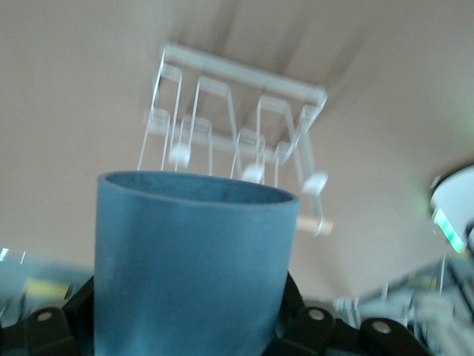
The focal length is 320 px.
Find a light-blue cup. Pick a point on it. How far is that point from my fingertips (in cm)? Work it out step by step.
Where the fingertips would meet: pixel (192, 288), depth: about 16.4 cm
Light-blue cup: pixel (192, 249), depth: about 9.1 cm
Ahead = object depth - fingertip depth = 9.1 - 16.4 = -7.3 cm
Right of the fingertips: about 0.5 cm
Down from the fingertips: about -3.9 cm
Total distance = sqrt(ahead^2 + right^2 + down^2) = sqrt((-7.3)^2 + 0.5^2 + (-3.9)^2) = 8.3 cm
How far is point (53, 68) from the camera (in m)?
0.429
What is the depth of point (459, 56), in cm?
39.4
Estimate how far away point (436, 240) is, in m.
0.732
